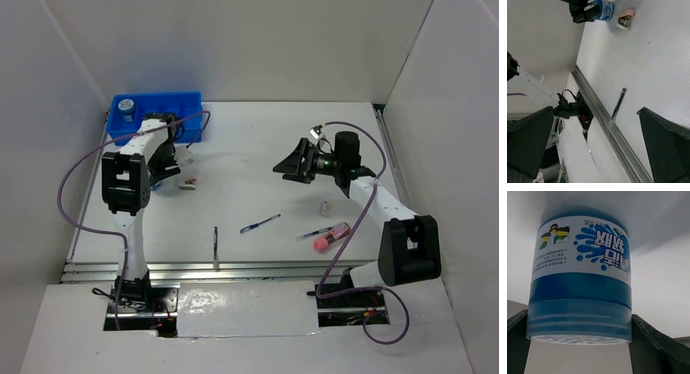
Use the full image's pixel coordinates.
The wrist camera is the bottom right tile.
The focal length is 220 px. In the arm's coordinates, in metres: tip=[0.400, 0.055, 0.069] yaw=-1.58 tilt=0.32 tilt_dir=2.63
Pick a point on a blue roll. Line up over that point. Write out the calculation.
Blue roll: at (580, 278)
Going straight down, the gripper lands at: (593, 245)
Error right in the picture ≈ 0.001 m
Error up in the picture ≈ 0.042 m, after correcting for the viewing angle (in raw pixels, the point is below the landing spot)
Picture right, in the arm's axes = (cos(yaw), sin(yaw)) = (cos(-1.58), sin(-1.58)) = (-0.009, -1.000)
Picture up, in the arm's axes = (-sin(yaw), cos(yaw)) = (1.000, -0.009)
Move = error right × picture right + error up × picture up = 0.001 × (-0.009, -1.000) + 0.042 × (1.000, -0.009) = (0.042, -0.001) m
Goal = tip + move = (0.400, 0.055) + (0.042, -0.001) = (0.442, 0.054) m
Distance to move = √(0.042² + (-0.001)²) = 0.042 m
Lined up already (within 0.02 m)? 0.042 ≥ 0.02, so no
